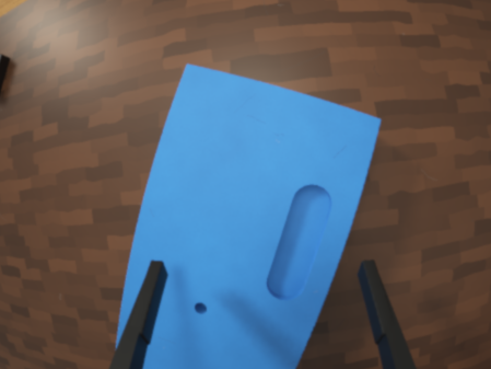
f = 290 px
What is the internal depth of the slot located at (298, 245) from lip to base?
0.2 inches
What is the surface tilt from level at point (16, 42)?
0°
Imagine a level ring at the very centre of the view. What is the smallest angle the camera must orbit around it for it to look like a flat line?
83°
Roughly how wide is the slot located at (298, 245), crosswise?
0.7 inches
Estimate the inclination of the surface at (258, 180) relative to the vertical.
90°
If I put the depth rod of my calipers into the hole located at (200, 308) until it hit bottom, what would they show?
0.4 inches
